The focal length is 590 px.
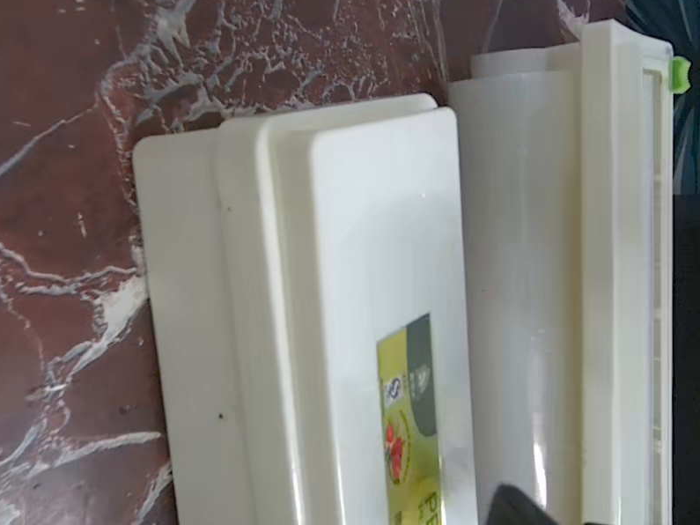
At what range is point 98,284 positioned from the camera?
0.20 meters

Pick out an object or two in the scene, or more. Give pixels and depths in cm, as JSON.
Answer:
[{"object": "roll", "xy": [519, 274], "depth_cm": 36.2}]

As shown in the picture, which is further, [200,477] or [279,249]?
[200,477]

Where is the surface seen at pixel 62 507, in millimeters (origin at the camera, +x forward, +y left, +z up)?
(203, 102, -81)

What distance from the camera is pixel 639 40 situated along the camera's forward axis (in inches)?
14.57

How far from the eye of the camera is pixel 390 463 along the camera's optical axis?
0.20 metres

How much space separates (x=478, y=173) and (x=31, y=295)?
25.4 cm

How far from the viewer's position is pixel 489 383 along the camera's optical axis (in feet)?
1.27

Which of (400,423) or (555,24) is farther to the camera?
(555,24)

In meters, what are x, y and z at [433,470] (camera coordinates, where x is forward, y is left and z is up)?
(0.217, -0.024, -0.063)

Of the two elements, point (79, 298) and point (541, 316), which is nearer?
point (79, 298)

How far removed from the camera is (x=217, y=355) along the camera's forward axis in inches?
7.63

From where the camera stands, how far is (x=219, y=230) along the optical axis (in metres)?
0.18

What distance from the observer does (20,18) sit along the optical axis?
16.9 cm

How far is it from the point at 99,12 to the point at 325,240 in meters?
0.12

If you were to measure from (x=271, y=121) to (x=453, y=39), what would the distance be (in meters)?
0.25

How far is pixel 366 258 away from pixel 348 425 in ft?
0.14

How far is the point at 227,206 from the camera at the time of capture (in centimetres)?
17.0
